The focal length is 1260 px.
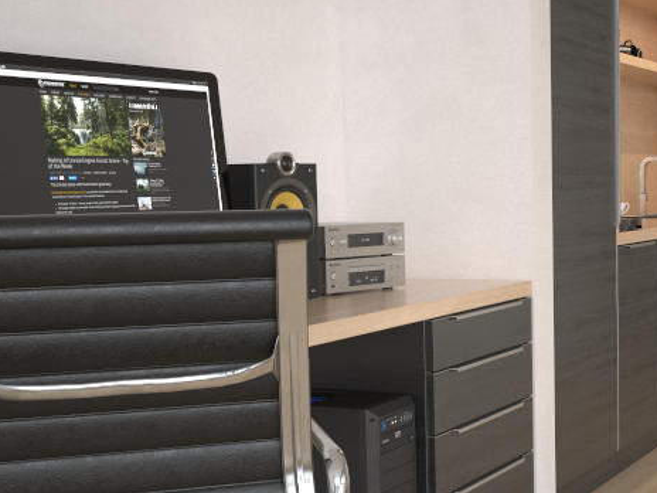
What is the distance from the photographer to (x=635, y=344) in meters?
4.28

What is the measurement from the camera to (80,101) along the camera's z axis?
2616mm

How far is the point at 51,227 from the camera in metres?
1.48

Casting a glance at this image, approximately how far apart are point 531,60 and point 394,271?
0.71 meters

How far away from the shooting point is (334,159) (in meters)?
3.71

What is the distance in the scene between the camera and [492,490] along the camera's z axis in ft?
10.6

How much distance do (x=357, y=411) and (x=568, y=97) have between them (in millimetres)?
1380

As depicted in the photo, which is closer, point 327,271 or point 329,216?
point 327,271

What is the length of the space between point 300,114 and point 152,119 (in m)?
0.84

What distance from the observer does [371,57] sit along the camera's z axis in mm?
3691

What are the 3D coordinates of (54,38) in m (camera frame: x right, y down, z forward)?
(-0.57, -0.43, 2.74)

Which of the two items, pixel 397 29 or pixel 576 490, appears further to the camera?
pixel 576 490

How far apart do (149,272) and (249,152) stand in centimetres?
180

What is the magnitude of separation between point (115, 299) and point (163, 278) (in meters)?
0.06

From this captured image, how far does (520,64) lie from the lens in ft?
11.3

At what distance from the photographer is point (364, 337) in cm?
303

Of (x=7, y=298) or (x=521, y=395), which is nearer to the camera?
(x=7, y=298)

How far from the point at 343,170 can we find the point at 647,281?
51.9 inches

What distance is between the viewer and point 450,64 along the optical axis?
356 cm

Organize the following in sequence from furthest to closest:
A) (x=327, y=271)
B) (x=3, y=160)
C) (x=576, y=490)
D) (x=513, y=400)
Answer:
(x=576, y=490), (x=513, y=400), (x=327, y=271), (x=3, y=160)

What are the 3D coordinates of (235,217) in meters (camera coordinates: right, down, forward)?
(-0.11, -0.03, 1.53)

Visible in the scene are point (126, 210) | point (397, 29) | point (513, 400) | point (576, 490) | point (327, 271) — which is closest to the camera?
point (126, 210)

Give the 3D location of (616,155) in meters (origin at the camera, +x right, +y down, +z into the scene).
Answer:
(0.95, -0.30, 4.08)
